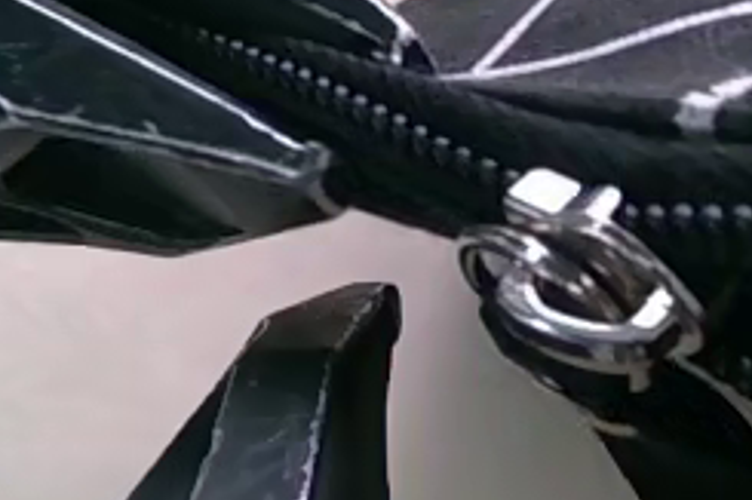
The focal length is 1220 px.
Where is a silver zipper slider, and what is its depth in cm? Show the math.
Location: (578, 289)
Endpoints: (509, 190), (645, 375)
Span in the image = sqrt((645 - 509)^2 + (375 - 190)^2) = 230 px
Actual span: about 1.4 cm
Depth = focal length * actual span / span in the image = 1220 * 1.4 / 230 = 7.4 cm
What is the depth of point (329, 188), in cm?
8.1
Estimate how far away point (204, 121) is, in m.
0.08
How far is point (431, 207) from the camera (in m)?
0.08
